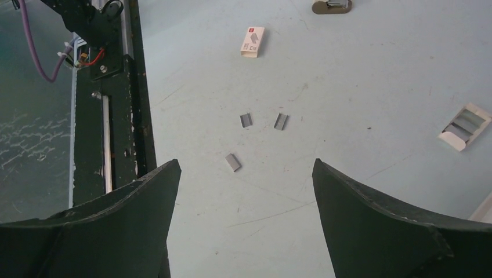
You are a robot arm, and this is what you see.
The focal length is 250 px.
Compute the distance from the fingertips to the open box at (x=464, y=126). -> Distance from the claw tips to the open box at (x=464, y=126) is estimated at 33.1 cm.
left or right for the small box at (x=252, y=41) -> To reach the small box at (x=252, y=41), the hand has to go right.
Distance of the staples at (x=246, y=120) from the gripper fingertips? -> The Euclidean distance from the gripper fingertips to the staples at (x=246, y=120) is 25.3 cm.
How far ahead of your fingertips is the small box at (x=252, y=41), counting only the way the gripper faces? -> Only counting the approach direction, the small box at (x=252, y=41) is forward of the fingertip plane by 31.9 cm.
